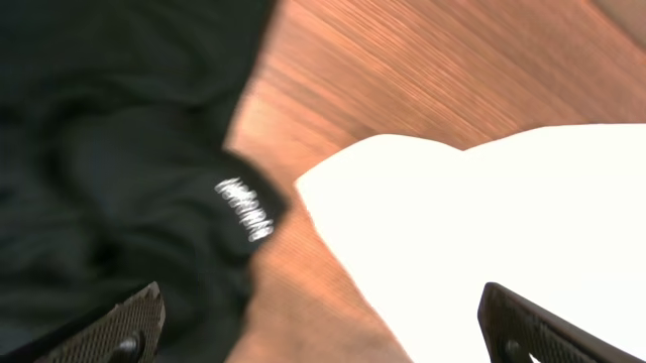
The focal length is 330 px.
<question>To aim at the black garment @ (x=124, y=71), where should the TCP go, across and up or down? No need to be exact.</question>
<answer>Left by 141mm / up by 42mm</answer>
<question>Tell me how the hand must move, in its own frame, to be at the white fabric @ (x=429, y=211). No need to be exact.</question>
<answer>Right by 95mm / down by 79mm / forward by 181mm</answer>
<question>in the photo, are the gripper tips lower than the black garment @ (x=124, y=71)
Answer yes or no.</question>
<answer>Yes</answer>
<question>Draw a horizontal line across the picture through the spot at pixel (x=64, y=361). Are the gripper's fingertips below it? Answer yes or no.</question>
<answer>No</answer>
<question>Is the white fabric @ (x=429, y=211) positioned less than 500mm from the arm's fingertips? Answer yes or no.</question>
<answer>Yes</answer>
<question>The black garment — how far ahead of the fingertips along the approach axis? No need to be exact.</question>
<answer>171mm</answer>
